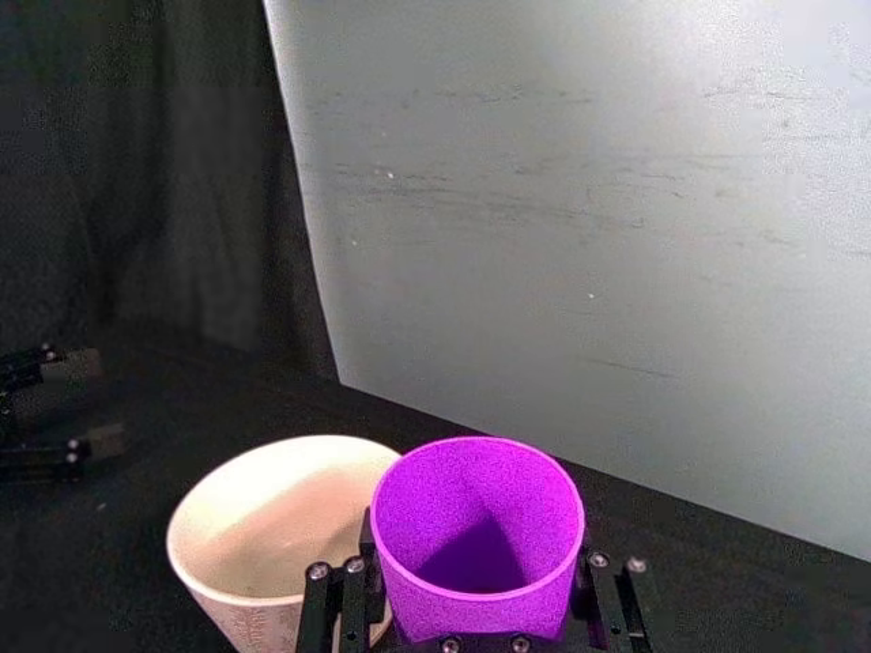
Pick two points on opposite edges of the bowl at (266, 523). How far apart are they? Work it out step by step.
Physical size ≈ 12.3 cm
Opposite edges: (211, 618), (328, 436)
Size in pixels = √((328 - 211)² + (618 - 436)²) = 216 px
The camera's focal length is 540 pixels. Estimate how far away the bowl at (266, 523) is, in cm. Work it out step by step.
Distance from the camera = focal length × physical size / size in pixels = 540 × 12.3 / 216 = 30.8 cm
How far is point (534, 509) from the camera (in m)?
0.153
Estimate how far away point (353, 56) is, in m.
0.785
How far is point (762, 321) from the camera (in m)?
0.594
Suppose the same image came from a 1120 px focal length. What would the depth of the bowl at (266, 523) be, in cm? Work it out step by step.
Distance from the camera = focal length × physical size / size in pixels = 1120 × 12.3 / 216 = 63.8 cm
